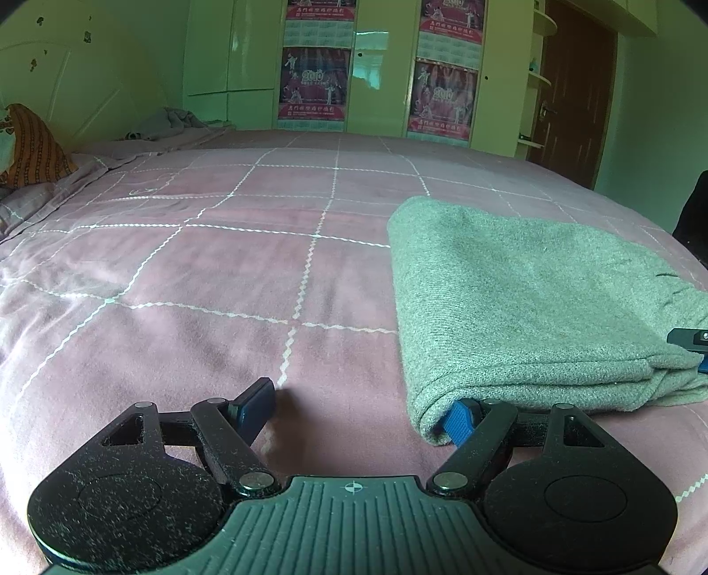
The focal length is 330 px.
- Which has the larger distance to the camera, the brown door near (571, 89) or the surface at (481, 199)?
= brown door near (571, 89)
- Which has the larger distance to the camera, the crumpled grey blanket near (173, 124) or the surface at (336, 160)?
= crumpled grey blanket near (173, 124)
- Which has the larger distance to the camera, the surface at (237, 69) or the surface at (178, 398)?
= surface at (237, 69)
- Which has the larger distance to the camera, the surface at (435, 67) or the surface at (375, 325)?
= surface at (435, 67)
